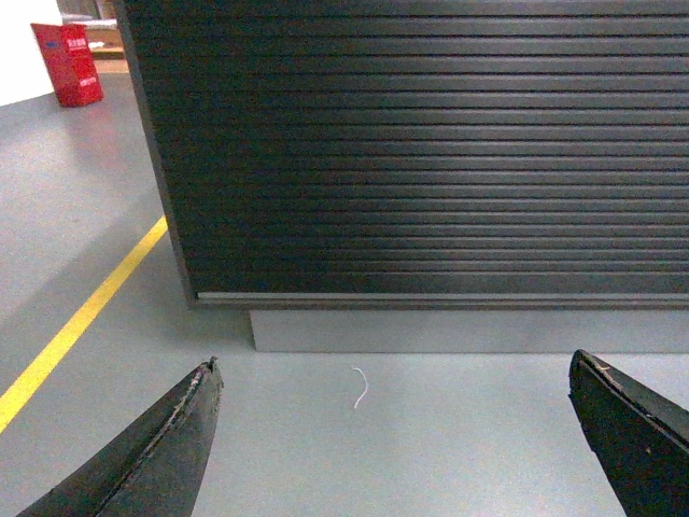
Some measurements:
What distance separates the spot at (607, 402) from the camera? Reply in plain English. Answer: The range from the camera to the spot at (607, 402) is 85 mm.
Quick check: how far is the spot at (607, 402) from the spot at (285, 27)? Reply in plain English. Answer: A straight line from the spot at (607, 402) to the spot at (285, 27) would be 616 mm long.
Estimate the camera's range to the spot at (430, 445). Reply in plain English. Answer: From where the picture was taken, the spot at (430, 445) is about 716 mm away.
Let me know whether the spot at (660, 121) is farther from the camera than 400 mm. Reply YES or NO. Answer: YES
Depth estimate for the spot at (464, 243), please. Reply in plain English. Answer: The camera sees the spot at (464, 243) at a depth of 714 mm.
